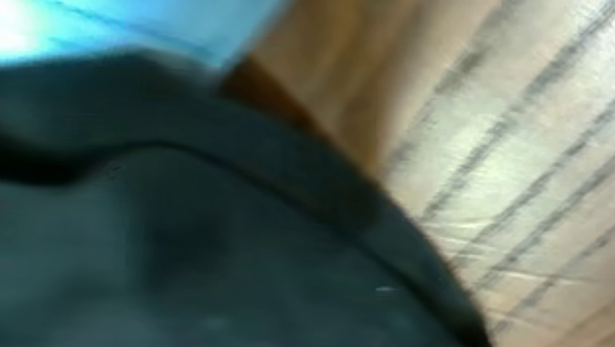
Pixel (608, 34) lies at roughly 9.4 centimeters from the camera.
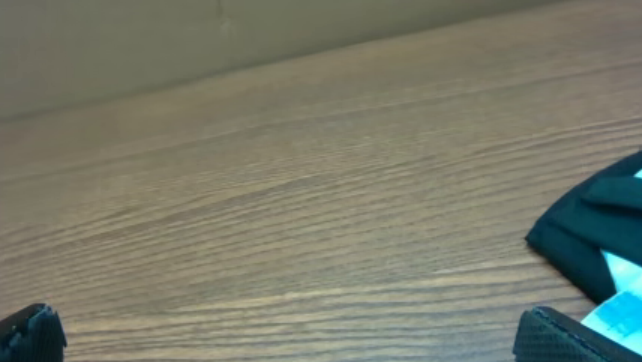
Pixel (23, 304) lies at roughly 36.1 centimeters from the camera.
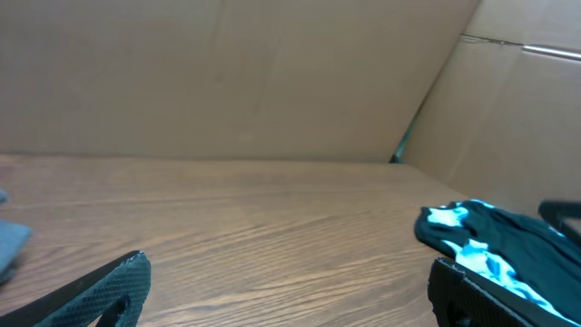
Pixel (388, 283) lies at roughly 43.8 centimeters from the camera.
